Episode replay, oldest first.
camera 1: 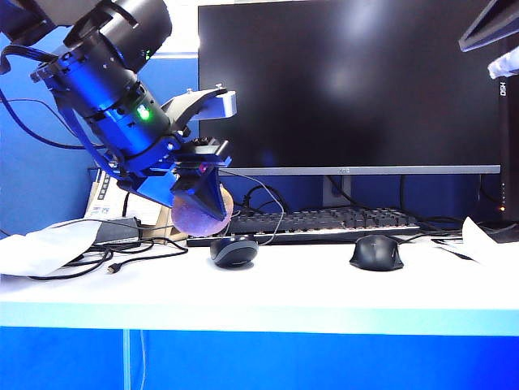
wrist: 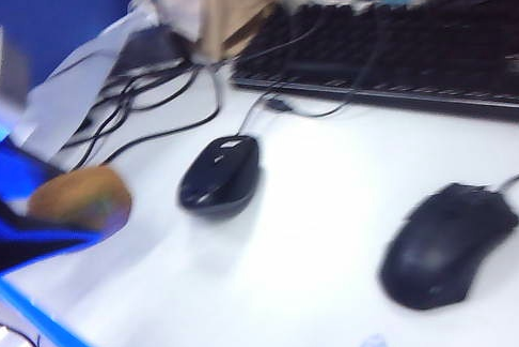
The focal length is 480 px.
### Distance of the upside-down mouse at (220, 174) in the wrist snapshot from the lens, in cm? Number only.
41.6

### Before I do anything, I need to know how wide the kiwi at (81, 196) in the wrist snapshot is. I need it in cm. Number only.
4.3

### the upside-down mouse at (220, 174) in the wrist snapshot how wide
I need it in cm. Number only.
6.3

